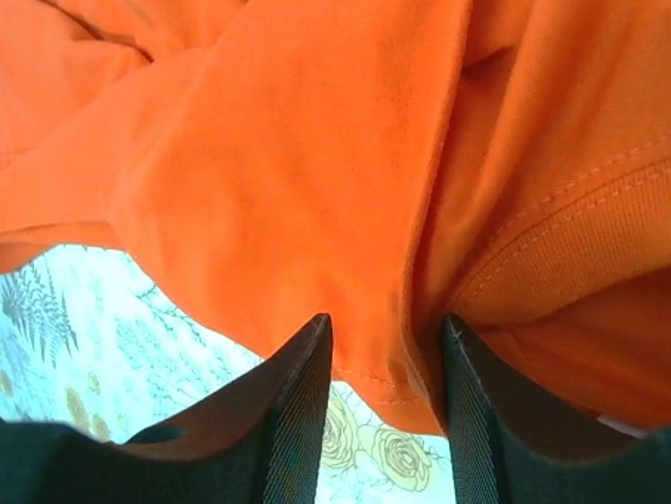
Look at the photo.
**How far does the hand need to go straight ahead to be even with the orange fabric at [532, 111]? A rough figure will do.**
25 mm.

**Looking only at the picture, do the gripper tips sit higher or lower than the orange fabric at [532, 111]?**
Lower.

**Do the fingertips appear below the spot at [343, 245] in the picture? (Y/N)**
Y.

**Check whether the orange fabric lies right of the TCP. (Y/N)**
Y.

